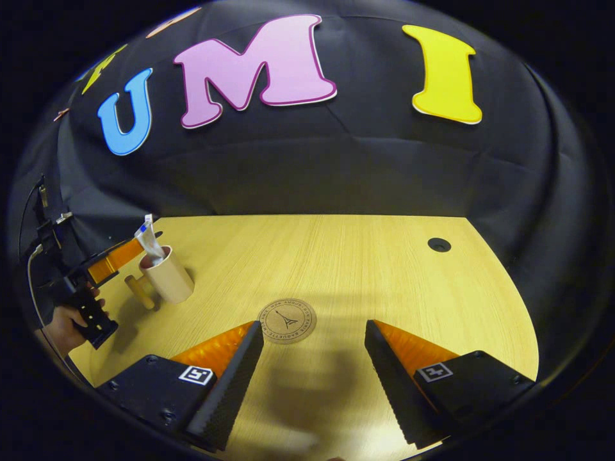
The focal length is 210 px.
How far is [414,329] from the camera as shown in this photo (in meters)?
0.22

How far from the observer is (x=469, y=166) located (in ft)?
1.16

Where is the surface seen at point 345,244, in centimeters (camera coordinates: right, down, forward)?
(8.0, 3.4, 42.6)

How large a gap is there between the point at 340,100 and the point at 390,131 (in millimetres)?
124

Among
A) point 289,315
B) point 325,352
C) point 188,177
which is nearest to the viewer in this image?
point 325,352

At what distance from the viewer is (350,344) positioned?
0.22 metres

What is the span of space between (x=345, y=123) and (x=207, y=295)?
1.524 feet

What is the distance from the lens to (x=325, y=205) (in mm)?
530

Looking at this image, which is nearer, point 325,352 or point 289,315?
point 325,352

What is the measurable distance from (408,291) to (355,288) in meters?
0.09

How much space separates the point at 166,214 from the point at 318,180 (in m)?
0.61

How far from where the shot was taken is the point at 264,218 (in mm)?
588

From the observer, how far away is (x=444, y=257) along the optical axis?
1.101 feet

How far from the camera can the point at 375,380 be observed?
6.54 inches

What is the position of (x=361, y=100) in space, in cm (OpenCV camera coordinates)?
(10.5, -29.3, 32.1)

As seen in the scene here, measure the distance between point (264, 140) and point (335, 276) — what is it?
1.170ft

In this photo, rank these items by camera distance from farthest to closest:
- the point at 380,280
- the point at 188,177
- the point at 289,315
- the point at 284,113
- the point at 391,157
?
the point at 188,177, the point at 391,157, the point at 284,113, the point at 380,280, the point at 289,315

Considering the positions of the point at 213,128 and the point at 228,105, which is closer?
the point at 228,105

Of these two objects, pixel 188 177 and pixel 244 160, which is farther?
pixel 188 177

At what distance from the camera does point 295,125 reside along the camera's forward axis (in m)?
0.38

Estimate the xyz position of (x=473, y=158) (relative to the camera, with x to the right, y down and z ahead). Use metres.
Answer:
(0.383, -0.194, 0.334)

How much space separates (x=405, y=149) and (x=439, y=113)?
12.9 centimetres

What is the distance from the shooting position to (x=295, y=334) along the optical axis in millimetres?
246
